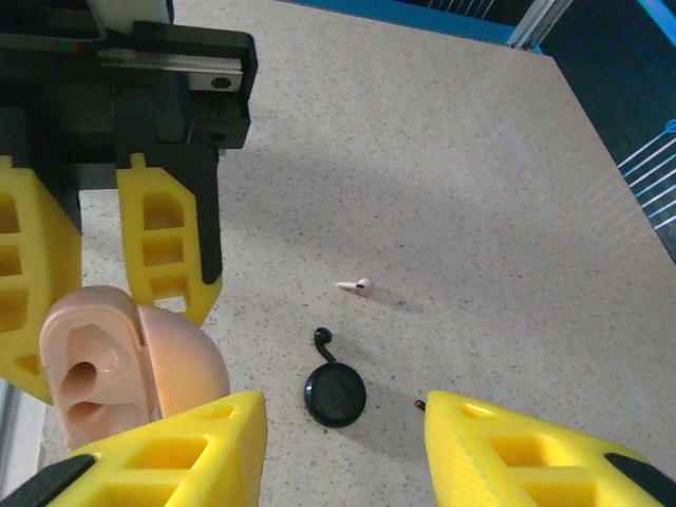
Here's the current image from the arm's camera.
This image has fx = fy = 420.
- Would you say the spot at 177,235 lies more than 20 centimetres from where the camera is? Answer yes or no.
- no
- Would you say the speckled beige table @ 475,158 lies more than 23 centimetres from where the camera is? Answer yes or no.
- yes
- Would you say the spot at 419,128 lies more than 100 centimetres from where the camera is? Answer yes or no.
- no
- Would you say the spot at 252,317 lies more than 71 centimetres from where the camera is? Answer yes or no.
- no
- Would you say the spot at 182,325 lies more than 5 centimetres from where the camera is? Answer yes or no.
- yes
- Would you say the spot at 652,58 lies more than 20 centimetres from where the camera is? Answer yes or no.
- yes
